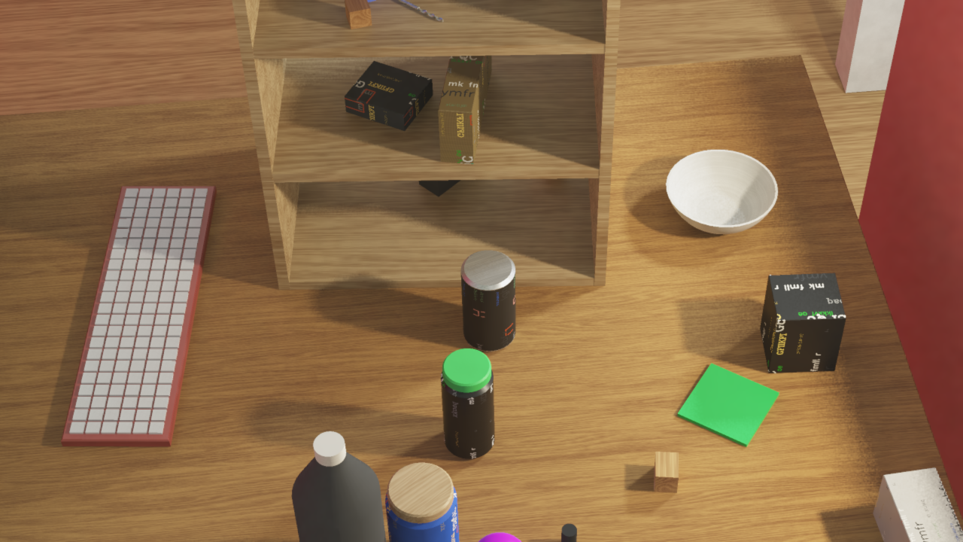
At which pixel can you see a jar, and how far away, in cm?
(421, 505), 172.1 cm

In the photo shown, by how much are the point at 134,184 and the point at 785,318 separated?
916mm

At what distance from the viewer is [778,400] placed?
199.8 cm

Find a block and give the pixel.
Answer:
(666,472)

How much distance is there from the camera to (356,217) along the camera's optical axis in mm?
2204

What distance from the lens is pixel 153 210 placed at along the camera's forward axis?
2.218 m

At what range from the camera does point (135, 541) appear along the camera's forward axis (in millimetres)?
1879

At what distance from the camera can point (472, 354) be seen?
6.148 ft

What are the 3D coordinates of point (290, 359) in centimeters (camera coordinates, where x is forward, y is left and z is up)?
(205.8, 23.8, -11.0)

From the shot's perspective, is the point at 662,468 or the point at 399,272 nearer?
the point at 662,468

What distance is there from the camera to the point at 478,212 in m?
2.207

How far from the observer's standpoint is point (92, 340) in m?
2.063

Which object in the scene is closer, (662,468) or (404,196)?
(662,468)

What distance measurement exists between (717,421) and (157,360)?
69.1cm

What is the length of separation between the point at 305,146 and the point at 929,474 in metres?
0.828

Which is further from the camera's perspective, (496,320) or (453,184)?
(453,184)

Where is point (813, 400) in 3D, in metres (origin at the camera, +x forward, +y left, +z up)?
(1.997, -0.403, -0.157)

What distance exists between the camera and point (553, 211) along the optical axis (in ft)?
7.237

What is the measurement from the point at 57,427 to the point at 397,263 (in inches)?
18.72
